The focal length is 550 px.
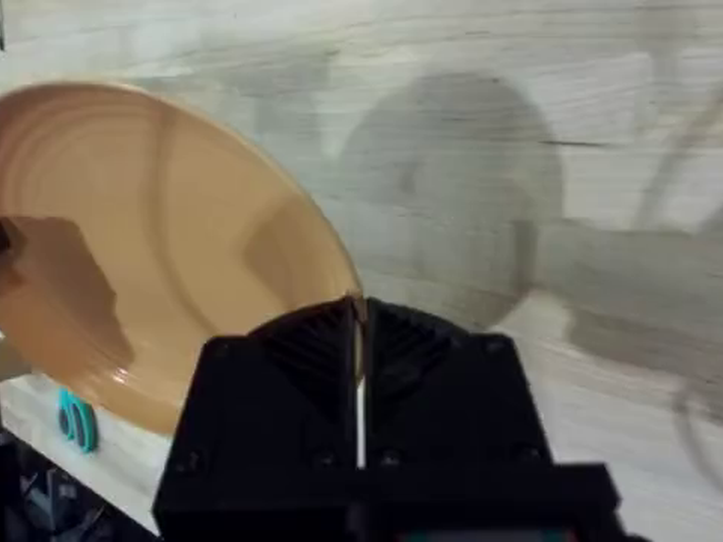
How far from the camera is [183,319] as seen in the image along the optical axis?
241 mm

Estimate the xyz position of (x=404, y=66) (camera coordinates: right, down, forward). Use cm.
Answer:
(2.7, -13.0, 35.0)

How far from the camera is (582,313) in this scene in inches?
12.33

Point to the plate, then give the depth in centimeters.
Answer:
(149, 258), 22.5 centimeters

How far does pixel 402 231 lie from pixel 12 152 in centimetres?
23.5

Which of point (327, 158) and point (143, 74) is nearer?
point (327, 158)

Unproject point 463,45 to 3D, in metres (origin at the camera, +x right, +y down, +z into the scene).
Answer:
(0.060, -0.134, 0.326)

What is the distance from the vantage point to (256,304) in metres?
0.224

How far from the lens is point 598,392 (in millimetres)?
316

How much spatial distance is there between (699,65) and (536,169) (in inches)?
3.51

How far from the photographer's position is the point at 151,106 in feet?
0.564

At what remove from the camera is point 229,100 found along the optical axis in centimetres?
44.3

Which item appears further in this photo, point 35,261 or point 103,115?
point 35,261

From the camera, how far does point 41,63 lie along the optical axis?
0.603 m

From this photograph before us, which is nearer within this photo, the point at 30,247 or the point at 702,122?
the point at 30,247

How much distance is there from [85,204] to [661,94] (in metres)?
0.269

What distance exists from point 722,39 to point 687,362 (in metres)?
0.157

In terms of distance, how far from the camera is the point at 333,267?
0.193 metres
